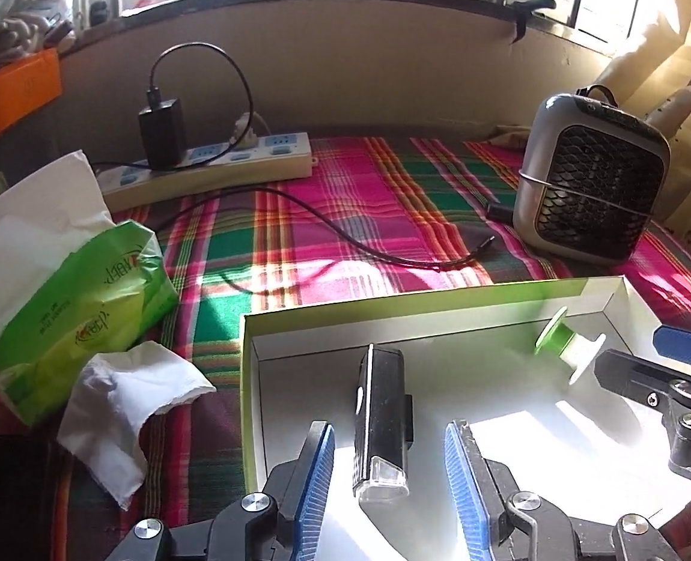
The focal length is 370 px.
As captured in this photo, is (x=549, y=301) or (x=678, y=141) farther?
(x=678, y=141)

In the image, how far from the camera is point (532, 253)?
272 mm

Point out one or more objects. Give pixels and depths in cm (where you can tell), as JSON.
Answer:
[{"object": "clear lens", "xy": [385, 479]}, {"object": "grey fan heater", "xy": [590, 181], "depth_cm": 22.0}, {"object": "crumpled tissue", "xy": [125, 402], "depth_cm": 14.0}, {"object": "charger", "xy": [163, 133], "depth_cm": 32.0}, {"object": "green tissue pack", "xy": [83, 301], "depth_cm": 17.8}, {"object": "loose black cable", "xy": [357, 243]}]

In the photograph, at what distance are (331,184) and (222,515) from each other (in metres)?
0.320

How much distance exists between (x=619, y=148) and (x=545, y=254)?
10.9 cm

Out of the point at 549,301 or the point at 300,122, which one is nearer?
the point at 549,301

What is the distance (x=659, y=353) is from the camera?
0.150 metres

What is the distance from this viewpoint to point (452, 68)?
46.7 centimetres

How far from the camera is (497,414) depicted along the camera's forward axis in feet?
0.541

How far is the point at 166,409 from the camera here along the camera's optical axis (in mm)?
146

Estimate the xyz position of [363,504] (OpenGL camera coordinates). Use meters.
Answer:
(0.006, -0.092, -0.134)

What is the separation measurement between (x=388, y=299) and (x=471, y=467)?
0.348 ft

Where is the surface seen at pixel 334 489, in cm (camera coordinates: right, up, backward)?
(-0.6, -8.8, -13.9)

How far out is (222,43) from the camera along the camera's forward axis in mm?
409

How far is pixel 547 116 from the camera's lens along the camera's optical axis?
0.217 m

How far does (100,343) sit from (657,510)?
315 millimetres

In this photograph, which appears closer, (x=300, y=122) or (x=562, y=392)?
(x=562, y=392)

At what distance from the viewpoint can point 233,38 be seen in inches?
16.04
